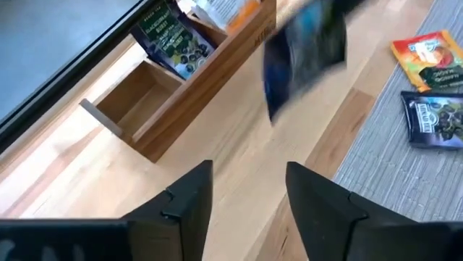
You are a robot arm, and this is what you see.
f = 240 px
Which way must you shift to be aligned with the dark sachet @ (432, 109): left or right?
right
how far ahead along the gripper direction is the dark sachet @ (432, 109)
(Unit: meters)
0.131
